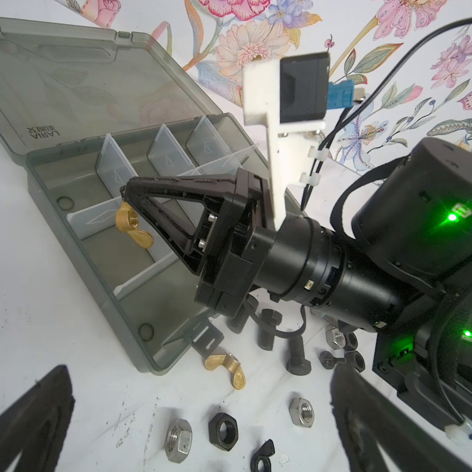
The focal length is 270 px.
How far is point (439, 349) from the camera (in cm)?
15.4
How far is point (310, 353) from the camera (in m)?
0.341
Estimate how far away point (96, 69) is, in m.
0.368
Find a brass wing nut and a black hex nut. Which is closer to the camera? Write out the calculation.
Brass wing nut: at (133, 226), depth ≈ 21.2 cm
Black hex nut: at (223, 431), depth ≈ 24.3 cm
Comparison: 21.2 < 24.3
Answer: brass wing nut
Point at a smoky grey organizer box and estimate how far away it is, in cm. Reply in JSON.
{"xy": [87, 266], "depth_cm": 20.6}
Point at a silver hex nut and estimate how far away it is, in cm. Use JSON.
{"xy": [179, 441], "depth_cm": 20.3}
